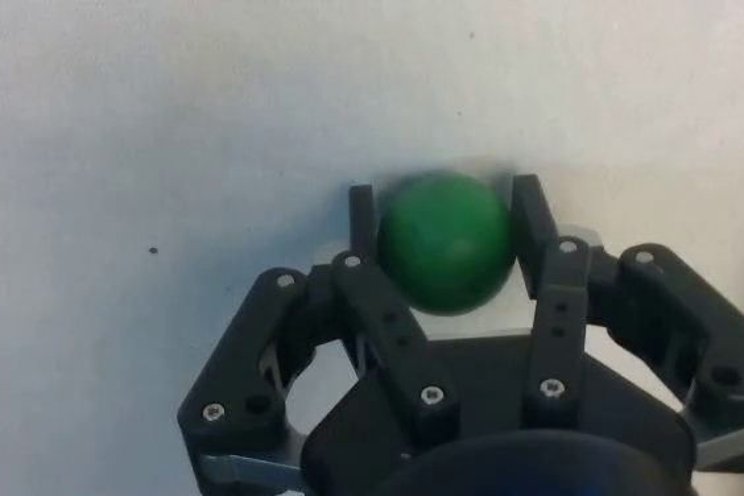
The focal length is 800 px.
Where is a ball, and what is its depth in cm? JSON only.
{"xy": [443, 243], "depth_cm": 23.3}
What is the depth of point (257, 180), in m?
0.258
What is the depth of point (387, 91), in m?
0.240
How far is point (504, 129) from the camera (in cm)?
24.8
